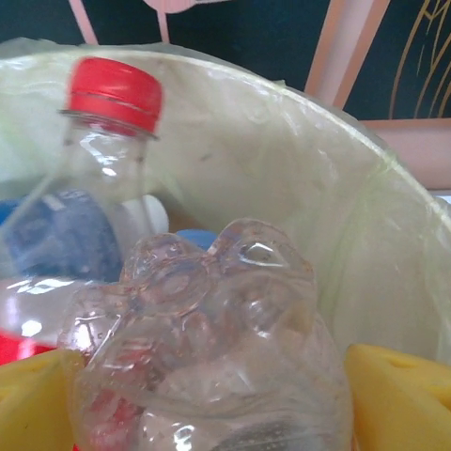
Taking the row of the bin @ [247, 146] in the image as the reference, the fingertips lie below it.
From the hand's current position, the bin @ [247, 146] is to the right.
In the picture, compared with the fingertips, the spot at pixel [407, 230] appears higher.
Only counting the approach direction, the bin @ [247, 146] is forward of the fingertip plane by 90 mm.
